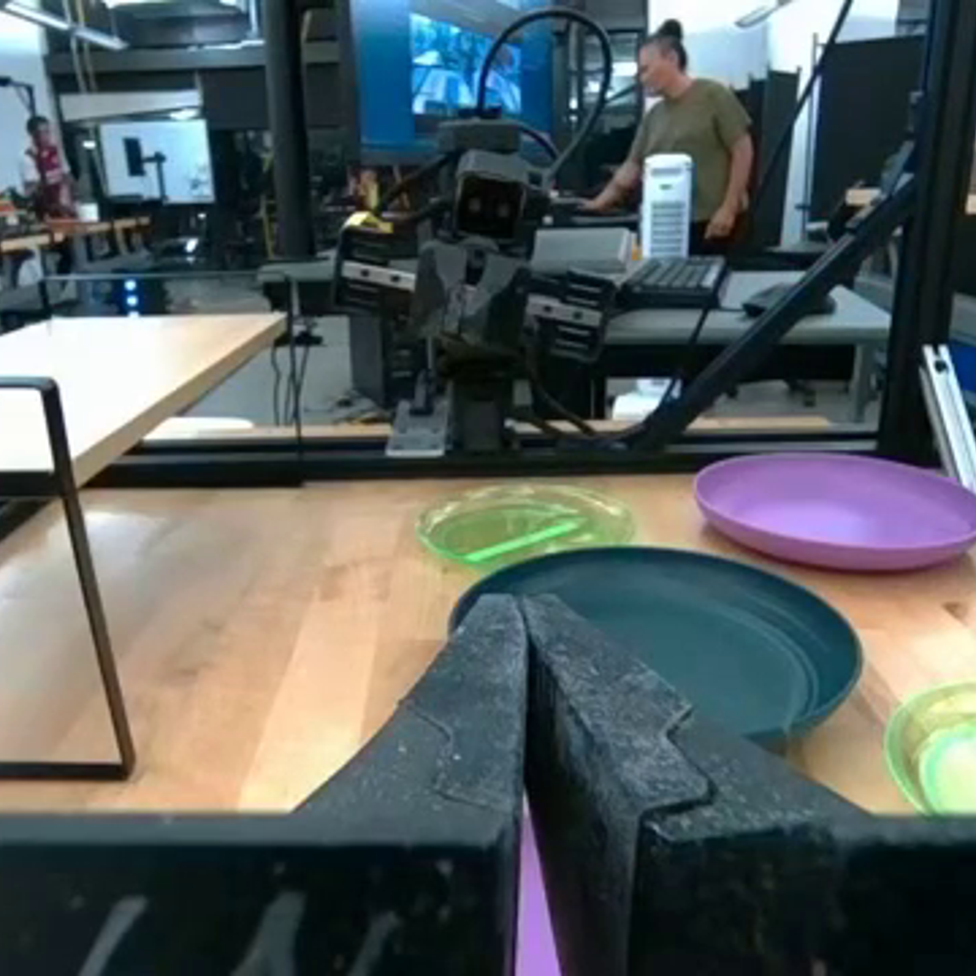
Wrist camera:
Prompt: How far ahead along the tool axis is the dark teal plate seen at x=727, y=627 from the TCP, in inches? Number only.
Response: 12.9

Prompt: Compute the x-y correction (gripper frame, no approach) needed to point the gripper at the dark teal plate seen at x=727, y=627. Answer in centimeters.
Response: 14.3 right, 17.4 down

